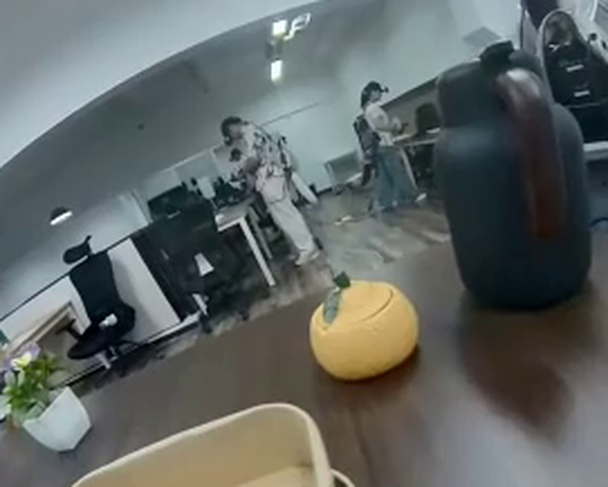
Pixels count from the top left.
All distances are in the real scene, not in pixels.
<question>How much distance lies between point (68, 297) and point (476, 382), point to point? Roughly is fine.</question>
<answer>approximately 3.5 m</answer>
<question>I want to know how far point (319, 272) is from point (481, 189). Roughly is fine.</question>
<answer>approximately 2.8 m</answer>
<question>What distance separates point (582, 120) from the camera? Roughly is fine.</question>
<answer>approximately 0.9 m</answer>
